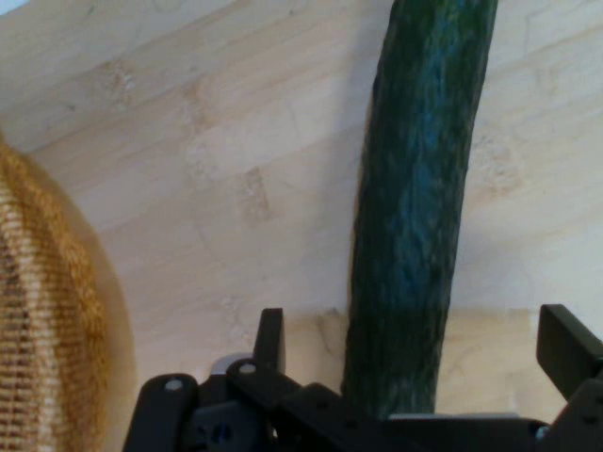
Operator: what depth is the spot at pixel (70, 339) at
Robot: approx. 184 millimeters
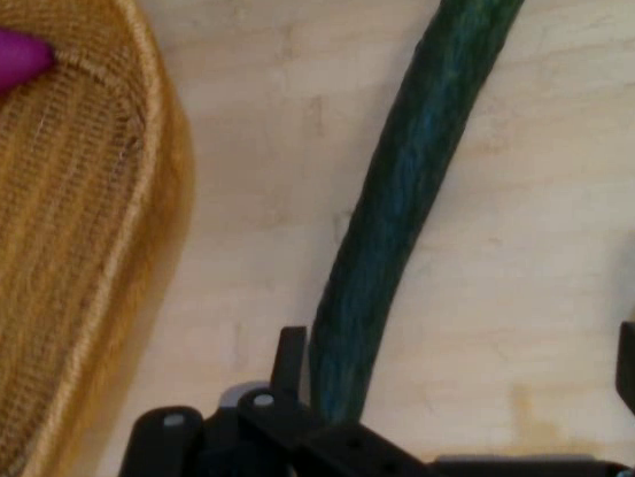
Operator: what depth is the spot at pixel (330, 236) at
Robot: approx. 374 millimeters
